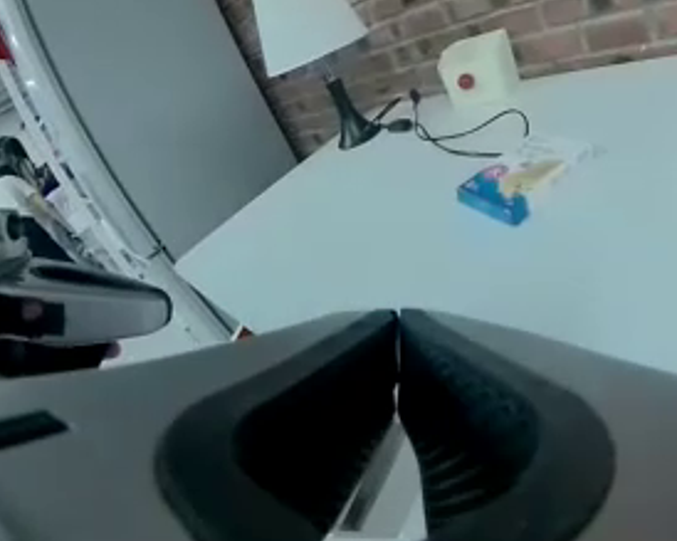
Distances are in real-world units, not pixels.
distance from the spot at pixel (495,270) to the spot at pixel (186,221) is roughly 89 cm
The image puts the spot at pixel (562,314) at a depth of 25 cm.
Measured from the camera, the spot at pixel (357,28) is 57 cm away.
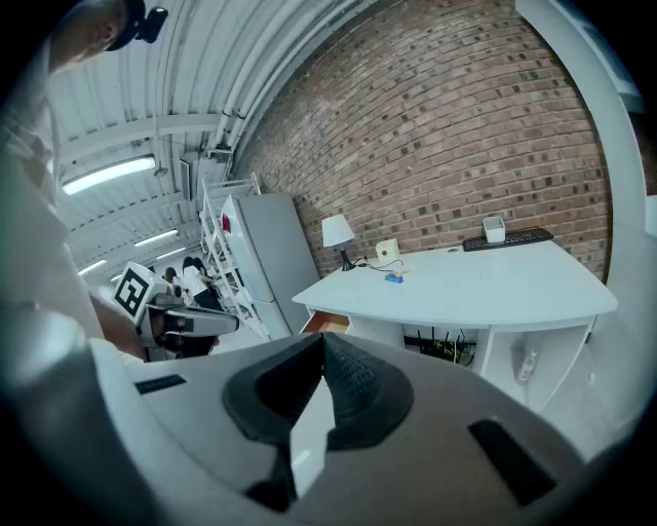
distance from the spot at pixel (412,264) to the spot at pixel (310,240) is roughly 99 cm
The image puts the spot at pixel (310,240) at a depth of 149 cm.
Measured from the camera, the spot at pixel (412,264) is 71 cm away.
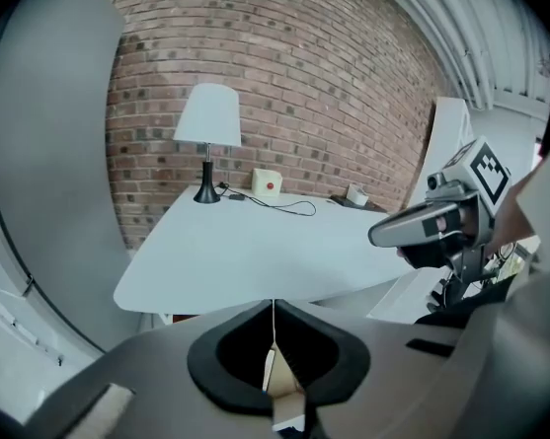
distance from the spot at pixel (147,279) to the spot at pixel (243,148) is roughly 62 cm
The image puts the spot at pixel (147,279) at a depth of 18 cm.
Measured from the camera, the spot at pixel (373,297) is 64 cm away.
